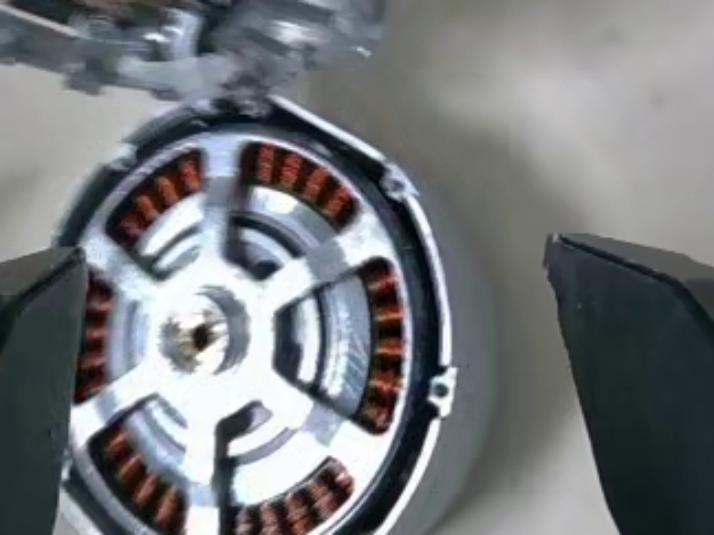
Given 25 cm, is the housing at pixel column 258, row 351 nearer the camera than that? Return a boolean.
True
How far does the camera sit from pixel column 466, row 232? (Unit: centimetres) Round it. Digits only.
17
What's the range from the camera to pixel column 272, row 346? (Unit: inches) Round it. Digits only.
6
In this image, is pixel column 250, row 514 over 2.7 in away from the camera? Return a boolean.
True
